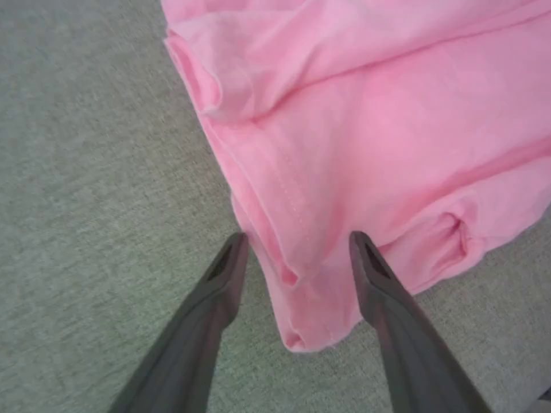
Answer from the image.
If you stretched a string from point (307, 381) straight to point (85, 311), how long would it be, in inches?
3.7 inches
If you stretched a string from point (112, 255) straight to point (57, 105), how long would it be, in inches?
3.0 inches
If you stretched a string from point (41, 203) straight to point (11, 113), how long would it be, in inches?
1.9 inches
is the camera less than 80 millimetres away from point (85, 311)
No
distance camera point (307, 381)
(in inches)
4.6 inches
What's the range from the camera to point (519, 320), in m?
0.123 metres
